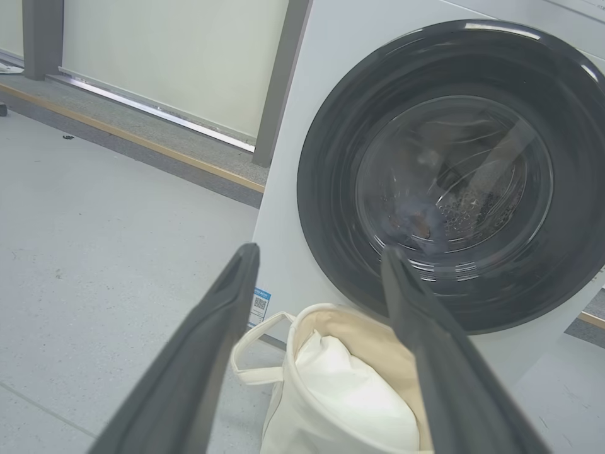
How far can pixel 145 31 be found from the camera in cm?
160.0

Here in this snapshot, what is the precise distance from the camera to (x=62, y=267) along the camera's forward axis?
833 mm

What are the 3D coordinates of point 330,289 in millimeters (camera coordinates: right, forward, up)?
(57, 635, -128)

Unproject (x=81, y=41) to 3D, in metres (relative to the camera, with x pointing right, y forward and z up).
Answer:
(-1.243, 1.747, 1.045)

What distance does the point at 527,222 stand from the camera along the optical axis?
473 millimetres

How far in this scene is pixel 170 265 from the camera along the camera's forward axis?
37.05 inches

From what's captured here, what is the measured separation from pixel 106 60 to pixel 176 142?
2.549 feet

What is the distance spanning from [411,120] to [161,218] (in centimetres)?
95.4

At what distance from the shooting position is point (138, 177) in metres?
1.37

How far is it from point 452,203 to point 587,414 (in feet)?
2.60

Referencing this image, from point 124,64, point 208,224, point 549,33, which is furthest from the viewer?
point 124,64

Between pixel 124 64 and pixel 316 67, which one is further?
pixel 124 64

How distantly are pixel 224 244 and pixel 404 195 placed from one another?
27.77 inches

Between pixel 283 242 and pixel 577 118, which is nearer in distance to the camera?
pixel 577 118

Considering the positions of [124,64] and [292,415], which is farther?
[124,64]

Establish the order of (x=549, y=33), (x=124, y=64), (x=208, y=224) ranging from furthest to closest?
(x=124, y=64), (x=208, y=224), (x=549, y=33)

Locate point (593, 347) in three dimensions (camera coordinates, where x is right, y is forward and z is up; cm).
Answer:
(109.4, 105.6, -45.7)

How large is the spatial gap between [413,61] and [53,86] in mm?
2115

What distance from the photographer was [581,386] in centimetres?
86.2

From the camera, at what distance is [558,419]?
747mm

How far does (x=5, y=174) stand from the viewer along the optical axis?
3.689 feet

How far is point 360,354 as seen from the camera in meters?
0.64

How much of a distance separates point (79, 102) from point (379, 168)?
176.9cm
